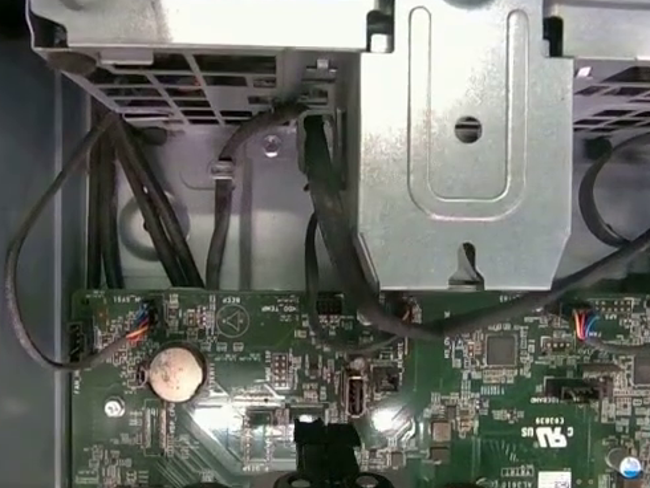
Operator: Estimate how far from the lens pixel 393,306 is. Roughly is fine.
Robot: 200 mm
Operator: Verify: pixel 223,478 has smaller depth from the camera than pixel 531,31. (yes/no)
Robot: no
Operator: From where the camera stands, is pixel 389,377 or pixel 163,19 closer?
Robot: pixel 163,19
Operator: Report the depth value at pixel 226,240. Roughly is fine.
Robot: 212 mm
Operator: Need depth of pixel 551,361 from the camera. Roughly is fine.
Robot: 209 mm
